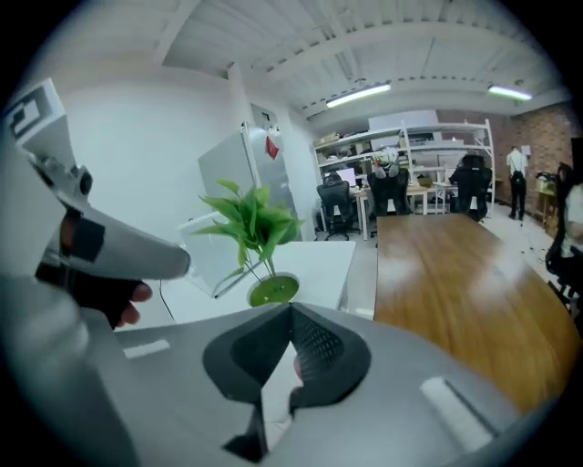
range to the plant at pixel (257, 229): 18.6 centimetres
distance from camera to the spot at (259, 233): 18.7 centimetres
depth at the spot at (349, 325): 6.8 centimetres
lens-to-spot at (357, 311) distance: 100.1 centimetres
lens-to-spot at (239, 223) distance: 17.9 centimetres
the spot at (227, 183)-the spot at (185, 254) closer to camera: the spot at (185, 254)
the spot at (234, 277) depth (from camera): 45.0 centimetres
